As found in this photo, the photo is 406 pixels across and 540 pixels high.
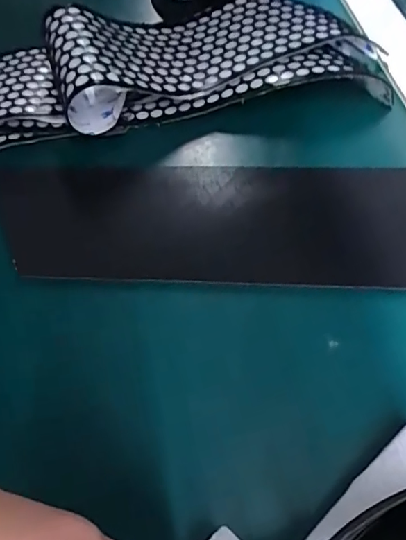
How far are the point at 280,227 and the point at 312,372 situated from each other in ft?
0.468

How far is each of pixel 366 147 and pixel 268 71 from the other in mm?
97

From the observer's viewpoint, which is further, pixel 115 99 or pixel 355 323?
pixel 115 99

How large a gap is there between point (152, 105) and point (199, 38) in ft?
0.249

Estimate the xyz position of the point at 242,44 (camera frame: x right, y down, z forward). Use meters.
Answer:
(0.031, -0.181, 0.400)

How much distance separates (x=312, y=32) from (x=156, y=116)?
140mm

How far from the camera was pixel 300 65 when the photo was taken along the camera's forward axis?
385 mm

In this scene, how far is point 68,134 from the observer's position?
394mm

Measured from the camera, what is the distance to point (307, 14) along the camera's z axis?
41.7cm

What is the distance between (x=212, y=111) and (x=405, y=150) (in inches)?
6.08

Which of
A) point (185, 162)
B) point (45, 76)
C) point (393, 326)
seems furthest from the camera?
point (45, 76)

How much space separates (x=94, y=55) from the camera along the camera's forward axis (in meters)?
0.357

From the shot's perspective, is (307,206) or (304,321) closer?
(304,321)

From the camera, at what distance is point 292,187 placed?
368mm

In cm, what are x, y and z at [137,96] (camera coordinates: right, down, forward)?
(-5.1, -13.4, 37.8)

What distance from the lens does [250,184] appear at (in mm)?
368

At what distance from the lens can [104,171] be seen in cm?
37.0

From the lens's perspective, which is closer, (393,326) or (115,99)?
(393,326)

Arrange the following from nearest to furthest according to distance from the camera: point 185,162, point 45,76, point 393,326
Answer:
point 393,326
point 185,162
point 45,76

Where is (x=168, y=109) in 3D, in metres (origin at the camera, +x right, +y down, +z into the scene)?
(-0.028, -0.131, 0.402)

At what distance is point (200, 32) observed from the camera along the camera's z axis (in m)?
0.423

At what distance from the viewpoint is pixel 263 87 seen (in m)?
0.383

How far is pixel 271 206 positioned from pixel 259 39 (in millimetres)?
135
